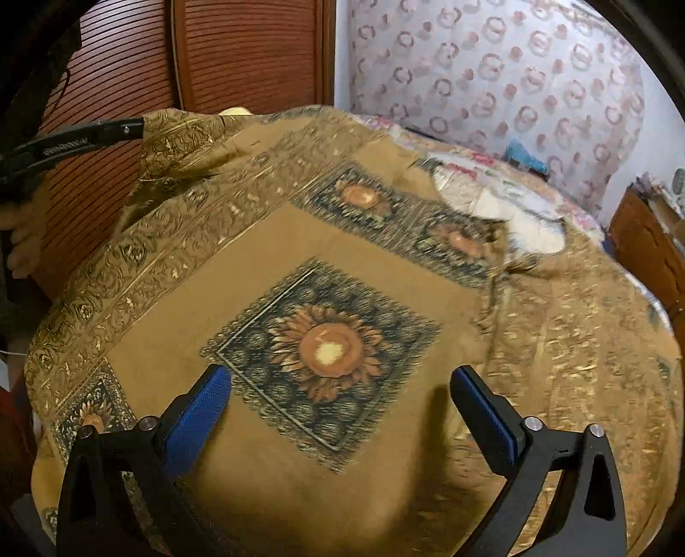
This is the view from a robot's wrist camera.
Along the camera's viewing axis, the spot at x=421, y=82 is 1.4 m out.
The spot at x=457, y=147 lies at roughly 1.1 m from the camera.
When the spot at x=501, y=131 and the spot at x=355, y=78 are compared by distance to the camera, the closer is the spot at x=501, y=131.
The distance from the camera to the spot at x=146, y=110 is 0.5 m.
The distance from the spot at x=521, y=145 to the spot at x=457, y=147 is 0.7 m.
